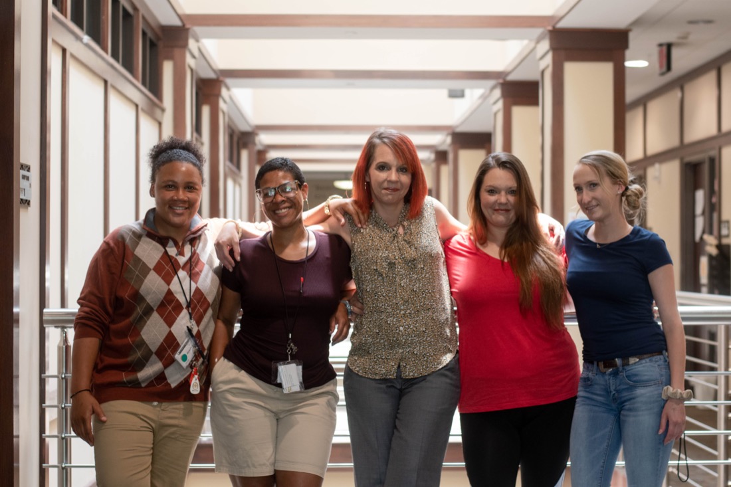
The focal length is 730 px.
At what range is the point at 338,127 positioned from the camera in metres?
14.2

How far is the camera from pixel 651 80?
10031 mm

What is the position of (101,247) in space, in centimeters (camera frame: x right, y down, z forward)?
(-82, 1, 227)

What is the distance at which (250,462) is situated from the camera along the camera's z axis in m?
2.25

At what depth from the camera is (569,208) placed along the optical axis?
24.3 ft

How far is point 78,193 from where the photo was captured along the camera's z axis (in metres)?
4.92

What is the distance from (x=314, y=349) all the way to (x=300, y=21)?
5.78 metres

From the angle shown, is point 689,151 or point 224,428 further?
point 689,151

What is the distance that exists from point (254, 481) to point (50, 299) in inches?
103

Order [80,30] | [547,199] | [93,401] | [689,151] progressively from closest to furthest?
[93,401] → [80,30] → [547,199] → [689,151]

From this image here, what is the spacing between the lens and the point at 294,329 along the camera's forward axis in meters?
2.28

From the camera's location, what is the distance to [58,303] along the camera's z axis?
14.6 ft

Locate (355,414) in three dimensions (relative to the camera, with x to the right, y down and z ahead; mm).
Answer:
(-31, 543, 2318)

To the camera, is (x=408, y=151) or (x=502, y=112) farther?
(x=502, y=112)

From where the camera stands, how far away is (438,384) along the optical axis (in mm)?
2285

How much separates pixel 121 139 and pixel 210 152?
12.8 ft

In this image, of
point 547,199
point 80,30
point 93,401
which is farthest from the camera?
point 547,199

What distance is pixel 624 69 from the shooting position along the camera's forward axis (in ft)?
24.3

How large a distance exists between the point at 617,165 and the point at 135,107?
16.8 feet

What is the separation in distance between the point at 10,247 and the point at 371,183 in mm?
1332

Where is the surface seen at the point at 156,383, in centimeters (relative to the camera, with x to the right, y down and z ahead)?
(-64, 43, 223)

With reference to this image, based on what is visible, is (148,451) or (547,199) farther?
(547,199)

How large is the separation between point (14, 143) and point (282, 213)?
3.49 feet
